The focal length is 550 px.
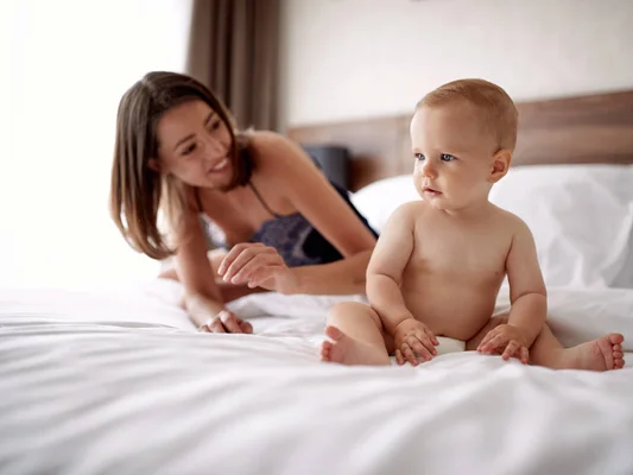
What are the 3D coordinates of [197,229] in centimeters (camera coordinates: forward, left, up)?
(150, 32, 2)

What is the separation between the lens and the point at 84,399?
538 mm

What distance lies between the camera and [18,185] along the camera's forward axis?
204cm

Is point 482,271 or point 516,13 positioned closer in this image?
point 482,271

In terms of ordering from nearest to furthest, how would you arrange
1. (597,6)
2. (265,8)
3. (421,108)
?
(421,108)
(597,6)
(265,8)

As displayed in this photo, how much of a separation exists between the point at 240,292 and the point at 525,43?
1408 millimetres

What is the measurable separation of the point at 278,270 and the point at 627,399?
56 cm

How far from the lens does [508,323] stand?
32.4 inches

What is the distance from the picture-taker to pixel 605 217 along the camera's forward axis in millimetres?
1490

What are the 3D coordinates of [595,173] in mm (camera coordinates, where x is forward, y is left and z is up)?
(1596, -829, 189)

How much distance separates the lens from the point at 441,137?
79 cm

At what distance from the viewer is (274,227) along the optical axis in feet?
4.93

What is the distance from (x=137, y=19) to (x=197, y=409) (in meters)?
2.31

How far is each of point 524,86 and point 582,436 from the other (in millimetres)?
1841

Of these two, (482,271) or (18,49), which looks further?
(18,49)

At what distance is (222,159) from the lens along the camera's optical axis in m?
1.28

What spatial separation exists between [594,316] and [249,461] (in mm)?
718

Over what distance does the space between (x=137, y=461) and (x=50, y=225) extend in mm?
1850

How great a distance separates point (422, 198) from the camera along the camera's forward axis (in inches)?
35.2

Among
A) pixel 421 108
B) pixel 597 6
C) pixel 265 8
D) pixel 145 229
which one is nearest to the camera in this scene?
pixel 421 108

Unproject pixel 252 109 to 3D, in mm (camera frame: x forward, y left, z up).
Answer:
(3016, 352, 703)

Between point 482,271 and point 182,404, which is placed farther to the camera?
point 482,271

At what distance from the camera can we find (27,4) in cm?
210
